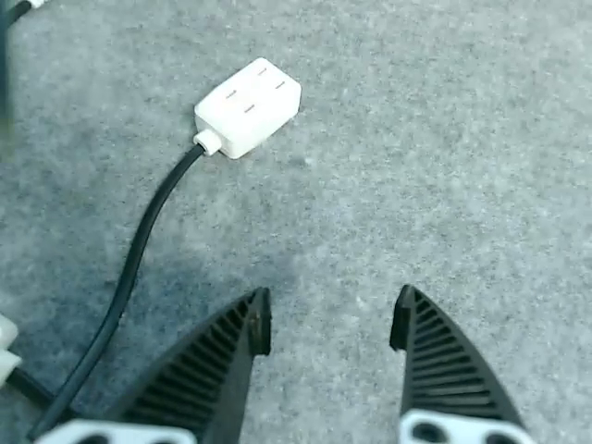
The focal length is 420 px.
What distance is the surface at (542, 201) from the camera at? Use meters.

It's roughly 0.216 meters from the lens.

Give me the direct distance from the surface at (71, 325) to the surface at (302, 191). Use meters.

They're about 0.110 meters apart.

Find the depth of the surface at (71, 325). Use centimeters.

Estimated at 16.0 centimeters.

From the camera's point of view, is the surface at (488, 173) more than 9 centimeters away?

yes

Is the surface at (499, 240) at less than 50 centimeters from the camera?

yes

